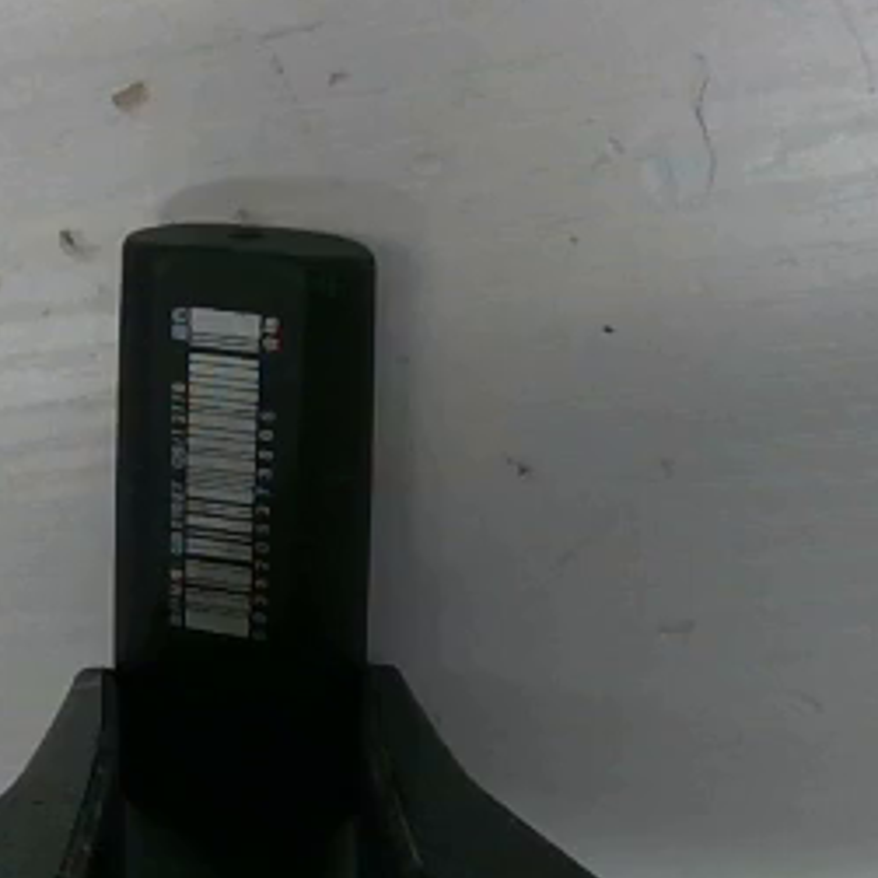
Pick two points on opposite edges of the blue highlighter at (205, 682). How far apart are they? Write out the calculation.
Physical size ≈ 2.4 cm
Edge pixels: (119, 681), (357, 686)
Apparent size = √((357 − 119)² + (686 − 681)²) = 238 px
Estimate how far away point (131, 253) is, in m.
0.127
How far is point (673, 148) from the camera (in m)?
0.122
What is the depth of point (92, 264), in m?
0.137
